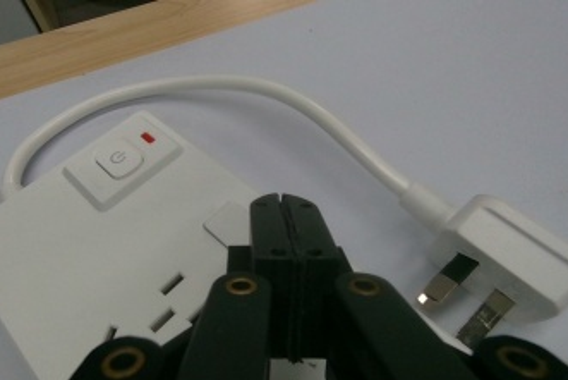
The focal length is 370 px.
Question: Is the list [the plug, the power button near [120, 159]] already sorted by image x from smallest to largest, with x growing rightward?
Answer: No.

Question: Suppose the photo is turned upside down. Does the power button near [120, 159] end up nearer the bottom than the plug?
Answer: Yes.

Question: If you read the photo like a line of Hebrew text, does the plug come after or before the middle?
Answer: Before.

Question: If the picture were mirrored top-to-bottom, would the plug then sit nearer the bottom edge than the power button near [120, 159]?
Answer: No.

